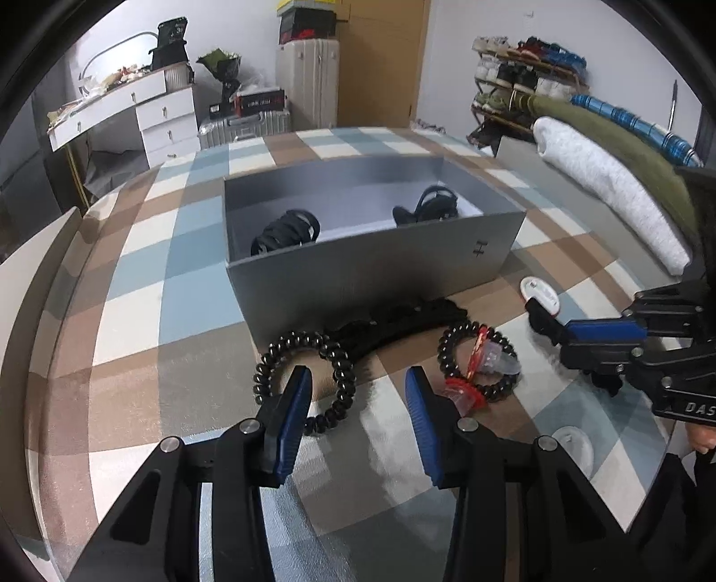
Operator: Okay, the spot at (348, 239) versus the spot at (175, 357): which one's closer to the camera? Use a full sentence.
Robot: Depth-wise, of the spot at (348, 239) and the spot at (175, 357), the nearer is the spot at (348, 239).
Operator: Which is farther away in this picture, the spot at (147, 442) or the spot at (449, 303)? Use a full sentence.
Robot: As for the spot at (147, 442) and the spot at (449, 303), the farther away is the spot at (449, 303).
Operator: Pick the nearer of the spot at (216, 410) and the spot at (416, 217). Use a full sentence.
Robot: Depth-wise, of the spot at (216, 410) and the spot at (416, 217), the nearer is the spot at (216, 410).
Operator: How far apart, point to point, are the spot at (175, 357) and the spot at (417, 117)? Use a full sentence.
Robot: The distance from the spot at (175, 357) to the spot at (417, 117) is 260.0 cm.
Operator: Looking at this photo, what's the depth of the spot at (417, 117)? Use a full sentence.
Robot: Measured from the camera, the spot at (417, 117) is 199.3 cm away.
